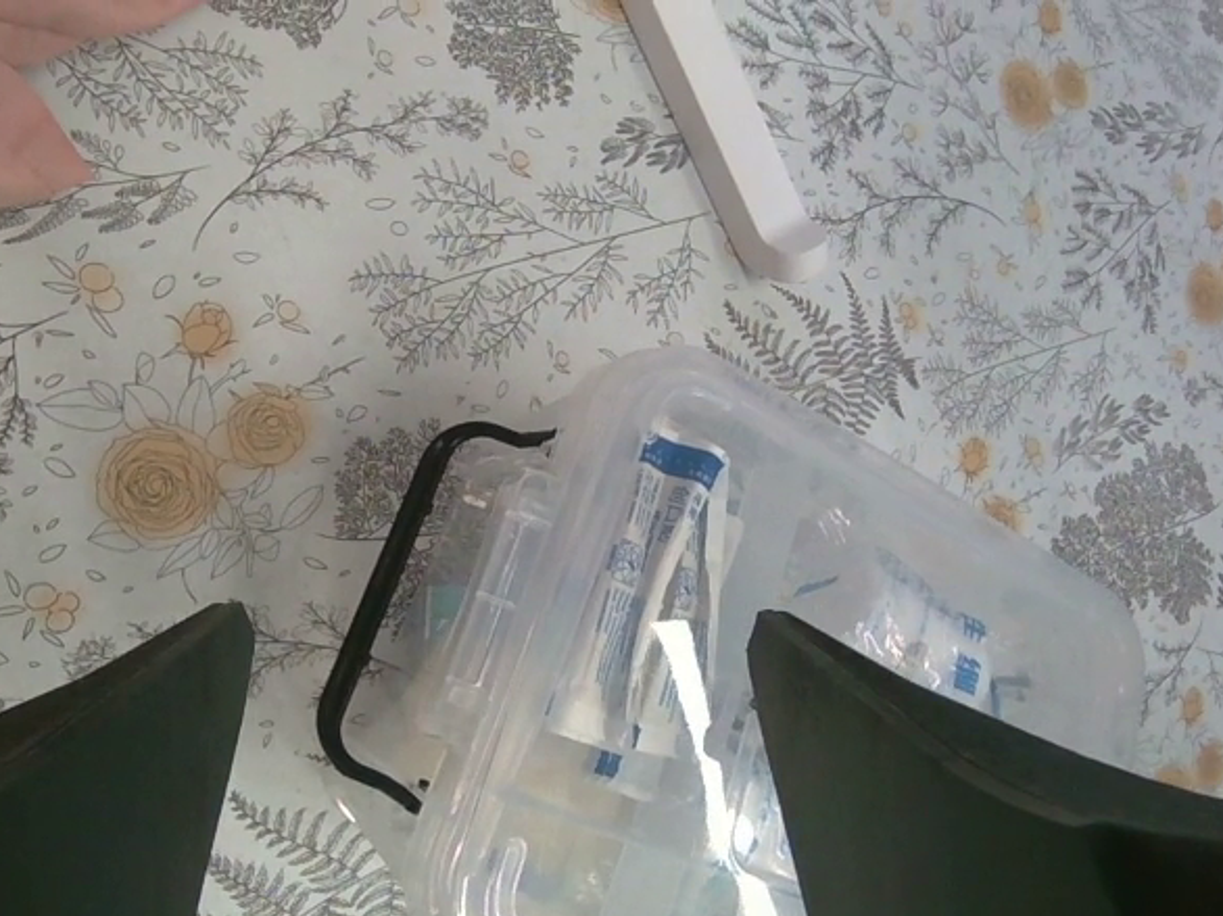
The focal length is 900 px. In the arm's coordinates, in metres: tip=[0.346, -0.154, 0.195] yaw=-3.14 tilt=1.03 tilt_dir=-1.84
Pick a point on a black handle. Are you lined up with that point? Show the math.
Black handle: pixel (337, 752)
Spot straight below the gripper: (291, 611)
Offset right in the picture ≈ 0.000 m
Offset up in the picture ≈ -0.038 m
Picture right, in the arm's axes = (cos(yaw), sin(yaw)) = (cos(-3.14), sin(-3.14)) = (-1.000, -0.002)
Picture up, in the arm's axes = (-sin(yaw), cos(yaw)) = (0.002, -1.000)
Move = offset right · picture right + offset up · picture up = 0.000 · (-1.000, -0.002) + (-0.038) · (0.002, -1.000) = (0.000, 0.038) m
Target = tip + move = (0.346, -0.154) + (0.000, 0.038) = (0.346, -0.116) m
Distance to move = √(0.000² + 0.038²) = 0.038 m
Lined up (within 0.02 m)? 0.038 ≥ 0.02, so no
